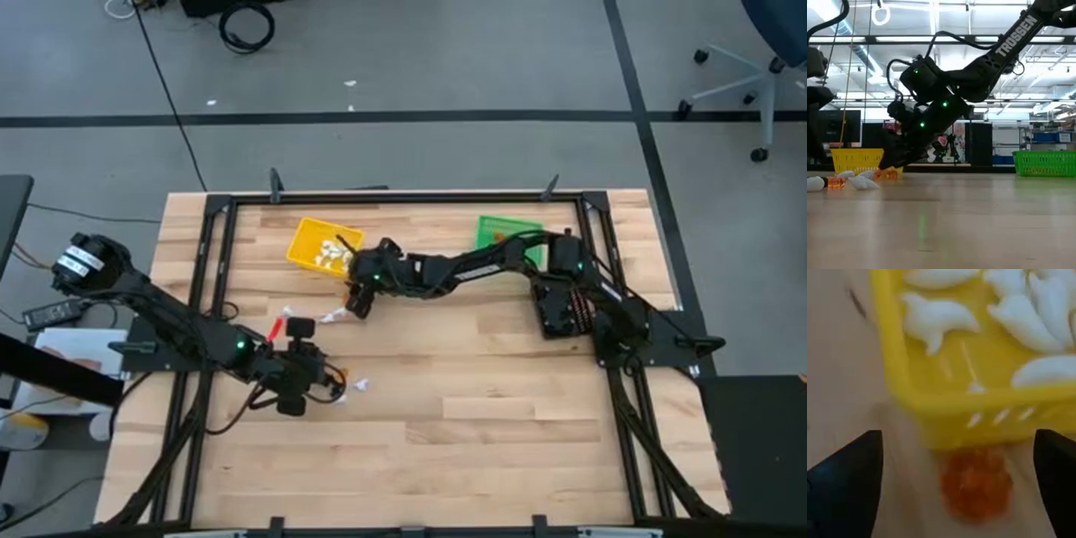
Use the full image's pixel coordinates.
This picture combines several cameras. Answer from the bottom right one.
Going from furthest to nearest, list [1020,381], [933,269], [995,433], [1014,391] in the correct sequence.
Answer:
[933,269]
[1020,381]
[995,433]
[1014,391]

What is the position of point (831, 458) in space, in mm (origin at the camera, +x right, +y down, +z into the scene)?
(-25, 13, 84)

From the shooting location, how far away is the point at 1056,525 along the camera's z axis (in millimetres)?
96

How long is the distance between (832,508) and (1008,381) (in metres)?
0.094

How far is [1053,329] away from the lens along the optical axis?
14.9 centimetres

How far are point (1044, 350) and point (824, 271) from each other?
0.106 metres

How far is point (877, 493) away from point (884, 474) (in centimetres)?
2.5

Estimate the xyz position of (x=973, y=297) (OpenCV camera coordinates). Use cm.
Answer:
(1.4, -4.7, 16.1)

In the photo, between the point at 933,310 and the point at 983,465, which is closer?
the point at 983,465

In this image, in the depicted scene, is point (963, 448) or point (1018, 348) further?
point (1018, 348)

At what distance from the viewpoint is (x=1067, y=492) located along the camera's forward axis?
0.088 meters

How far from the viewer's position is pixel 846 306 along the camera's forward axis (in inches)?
6.14

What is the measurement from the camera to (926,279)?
157 mm

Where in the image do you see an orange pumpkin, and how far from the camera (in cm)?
(976, 484), 11.9 cm

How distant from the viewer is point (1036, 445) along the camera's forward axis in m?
0.109

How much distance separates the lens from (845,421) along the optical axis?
0.130 m

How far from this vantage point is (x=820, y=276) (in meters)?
0.163

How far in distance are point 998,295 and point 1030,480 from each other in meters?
0.080
